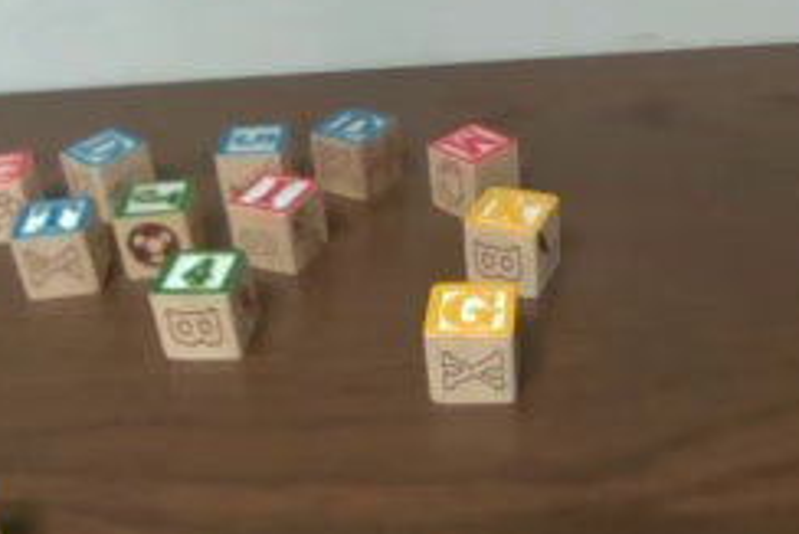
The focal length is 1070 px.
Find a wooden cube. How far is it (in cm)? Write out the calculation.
Location: (207, 309)
Opposite edges: (152, 304), (257, 304)
Apparent size = 257 - 152 = 105 px
Actual size ≈ 3.8 cm
Distance = focal length × actual size / apparent size = 1070 × 3.8 / 105 = 38.7 cm
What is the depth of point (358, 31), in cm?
61.3
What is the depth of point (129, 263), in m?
0.44
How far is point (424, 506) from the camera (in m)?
0.33
